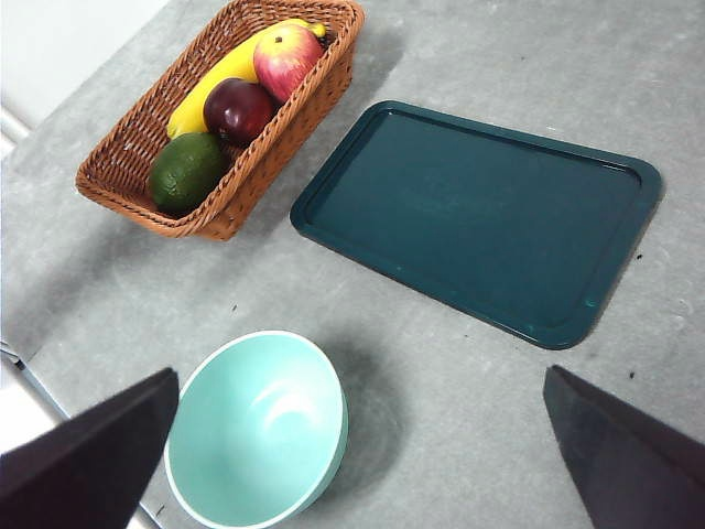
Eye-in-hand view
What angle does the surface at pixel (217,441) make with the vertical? 29°
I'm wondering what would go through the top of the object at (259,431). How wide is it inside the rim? 10.9 cm
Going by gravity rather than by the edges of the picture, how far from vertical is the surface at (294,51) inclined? 65°
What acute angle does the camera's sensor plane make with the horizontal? 36°
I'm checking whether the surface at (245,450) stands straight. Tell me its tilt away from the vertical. 53°
